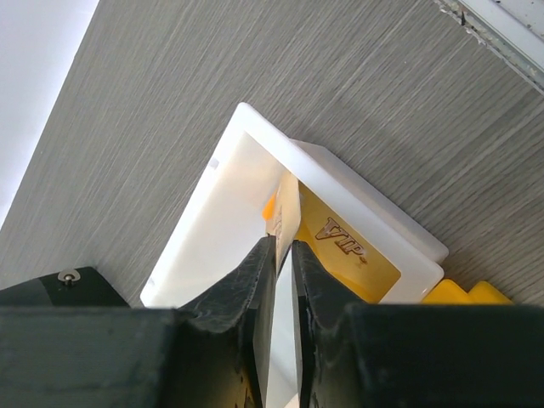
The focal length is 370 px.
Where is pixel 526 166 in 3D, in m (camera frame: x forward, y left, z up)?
(0.171, -0.123, 0.018)

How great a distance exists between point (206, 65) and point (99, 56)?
18.8 cm

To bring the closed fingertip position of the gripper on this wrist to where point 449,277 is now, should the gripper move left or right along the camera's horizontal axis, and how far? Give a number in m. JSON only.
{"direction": "right", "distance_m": 0.092}

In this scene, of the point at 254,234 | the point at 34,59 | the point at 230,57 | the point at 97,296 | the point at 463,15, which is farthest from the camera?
the point at 34,59

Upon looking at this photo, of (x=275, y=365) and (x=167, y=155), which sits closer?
(x=275, y=365)

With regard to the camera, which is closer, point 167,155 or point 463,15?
point 463,15

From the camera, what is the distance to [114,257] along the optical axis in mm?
408

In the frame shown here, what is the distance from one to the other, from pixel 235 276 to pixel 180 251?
0.12 m

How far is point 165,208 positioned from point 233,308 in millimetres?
286

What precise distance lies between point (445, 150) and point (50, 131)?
51.1 centimetres

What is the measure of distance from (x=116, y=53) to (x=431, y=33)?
33.5 centimetres

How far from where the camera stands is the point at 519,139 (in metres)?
0.17

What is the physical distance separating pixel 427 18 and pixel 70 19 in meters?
0.43

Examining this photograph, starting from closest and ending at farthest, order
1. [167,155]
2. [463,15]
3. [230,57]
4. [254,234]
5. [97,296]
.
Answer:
1. [463,15]
2. [254,234]
3. [230,57]
4. [167,155]
5. [97,296]

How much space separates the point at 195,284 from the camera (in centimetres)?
24.1

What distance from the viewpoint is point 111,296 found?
1.300 ft

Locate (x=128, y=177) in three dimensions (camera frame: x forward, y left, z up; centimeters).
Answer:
(39.0, 14.9, 2.8)

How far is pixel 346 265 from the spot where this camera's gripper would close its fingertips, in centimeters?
6.4

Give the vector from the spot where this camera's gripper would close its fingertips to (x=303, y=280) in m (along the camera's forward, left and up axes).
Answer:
(-0.052, -0.005, -0.003)

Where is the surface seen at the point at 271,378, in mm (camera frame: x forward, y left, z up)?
(253, 0, -121)

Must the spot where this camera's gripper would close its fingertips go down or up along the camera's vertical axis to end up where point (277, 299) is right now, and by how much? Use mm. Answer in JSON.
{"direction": "down", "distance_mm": 51}

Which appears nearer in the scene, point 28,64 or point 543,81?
point 543,81

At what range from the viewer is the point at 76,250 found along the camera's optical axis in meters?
0.47

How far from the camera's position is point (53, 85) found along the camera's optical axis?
0.51m

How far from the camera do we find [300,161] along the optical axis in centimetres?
15.9

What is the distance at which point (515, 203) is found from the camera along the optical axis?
6.84 inches

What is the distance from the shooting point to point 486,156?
7.15 inches
